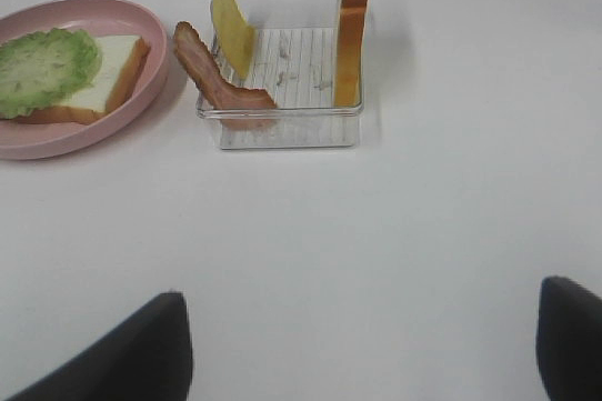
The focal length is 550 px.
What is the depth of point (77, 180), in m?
0.457
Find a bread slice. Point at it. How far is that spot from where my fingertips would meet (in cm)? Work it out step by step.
Where the fingertips would meet: at (356, 322), depth ≈ 12.0 cm
Bread slice: at (124, 51), depth ≈ 52.4 cm
Forward = object depth - fingertip depth = 52.4 - 12.0 = 40.4 cm
Right of the fingertips ≈ -21.6 cm
Down from the fingertips ≈ -15.0 cm
Straight-line distance = √(forward² + right² + down²) = √(40.4² + (-21.6)² + (-15.0)²) = 48.2 cm
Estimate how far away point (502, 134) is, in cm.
47.9
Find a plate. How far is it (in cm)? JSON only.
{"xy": [102, 16], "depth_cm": 57.7}
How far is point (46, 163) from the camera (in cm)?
46.9
